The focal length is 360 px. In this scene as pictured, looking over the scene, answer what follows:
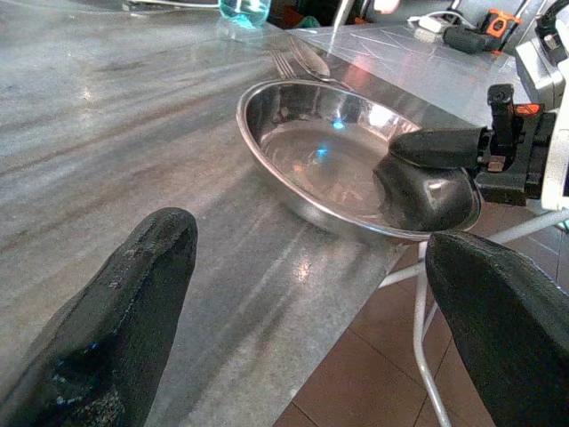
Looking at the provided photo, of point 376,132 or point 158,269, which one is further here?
point 376,132

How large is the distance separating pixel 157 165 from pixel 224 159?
0.04 m

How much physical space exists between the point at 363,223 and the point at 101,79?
228 mm

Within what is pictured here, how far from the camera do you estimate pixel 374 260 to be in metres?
0.20

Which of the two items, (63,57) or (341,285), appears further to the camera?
(63,57)

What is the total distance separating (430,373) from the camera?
0.98 meters

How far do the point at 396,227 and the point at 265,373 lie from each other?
0.13m

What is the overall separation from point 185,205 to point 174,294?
0.11 meters

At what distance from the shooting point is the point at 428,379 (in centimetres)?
95.0

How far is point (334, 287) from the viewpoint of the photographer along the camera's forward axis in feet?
0.57

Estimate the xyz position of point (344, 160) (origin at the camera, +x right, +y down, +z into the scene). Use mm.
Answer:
(44, -37, 268)

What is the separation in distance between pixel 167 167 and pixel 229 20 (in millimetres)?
353

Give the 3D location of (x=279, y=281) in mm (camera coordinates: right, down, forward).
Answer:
(-3, 33, 169)

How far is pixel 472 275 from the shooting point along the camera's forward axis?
0.263 feet

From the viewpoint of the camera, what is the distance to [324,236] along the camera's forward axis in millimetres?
201

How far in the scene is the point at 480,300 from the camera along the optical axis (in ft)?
0.25

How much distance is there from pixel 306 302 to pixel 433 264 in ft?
0.25

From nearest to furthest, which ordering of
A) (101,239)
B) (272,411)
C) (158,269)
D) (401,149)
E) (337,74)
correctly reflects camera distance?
(158,269)
(272,411)
(101,239)
(401,149)
(337,74)

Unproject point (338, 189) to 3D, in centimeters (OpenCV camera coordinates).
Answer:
(3.5, -1.4, 23.8)

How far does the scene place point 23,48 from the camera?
0.28m

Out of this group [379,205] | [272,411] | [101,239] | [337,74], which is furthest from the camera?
[337,74]

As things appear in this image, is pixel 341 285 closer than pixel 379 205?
Yes

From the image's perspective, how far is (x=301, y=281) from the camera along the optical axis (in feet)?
0.57
